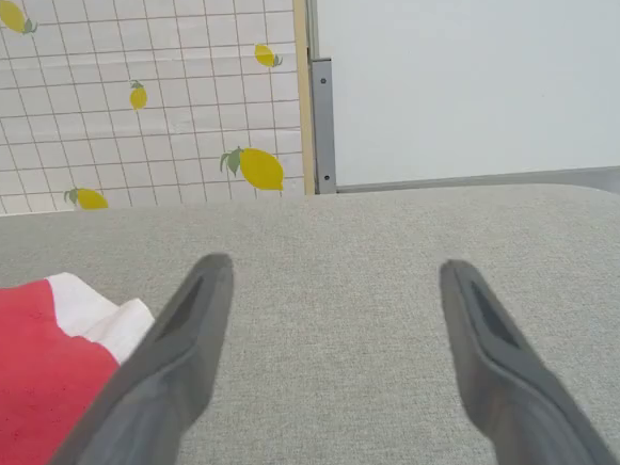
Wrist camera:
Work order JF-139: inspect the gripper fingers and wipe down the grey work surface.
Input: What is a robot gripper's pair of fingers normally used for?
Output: Grasping and holding objects.
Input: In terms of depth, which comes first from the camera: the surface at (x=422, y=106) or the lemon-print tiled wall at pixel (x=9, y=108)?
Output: Going with the lemon-print tiled wall at pixel (x=9, y=108).
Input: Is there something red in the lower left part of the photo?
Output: Yes, there is a red item with a white part in the lower left.
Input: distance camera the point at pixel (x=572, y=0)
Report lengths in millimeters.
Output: Its depth is about 1033 millimetres.
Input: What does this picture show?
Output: A gripper's two blurry grey fingers reach over a speckled grey surface, with a red and white cloth-like item at the left and a lemon-patterned grid and a plain white panel behind.
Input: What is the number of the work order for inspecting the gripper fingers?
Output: The work order number is JF-139.
